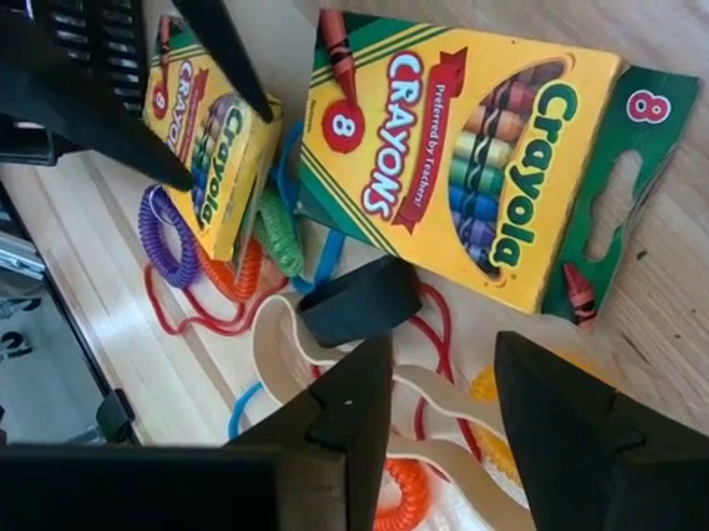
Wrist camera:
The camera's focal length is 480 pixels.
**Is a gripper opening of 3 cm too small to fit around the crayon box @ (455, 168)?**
Yep

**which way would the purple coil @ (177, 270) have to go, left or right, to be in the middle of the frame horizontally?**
right

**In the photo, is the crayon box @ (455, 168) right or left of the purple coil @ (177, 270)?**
right

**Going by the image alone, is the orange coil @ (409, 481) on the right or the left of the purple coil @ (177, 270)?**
right

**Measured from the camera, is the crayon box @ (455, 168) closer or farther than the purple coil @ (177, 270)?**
closer

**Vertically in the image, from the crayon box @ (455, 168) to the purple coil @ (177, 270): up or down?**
down

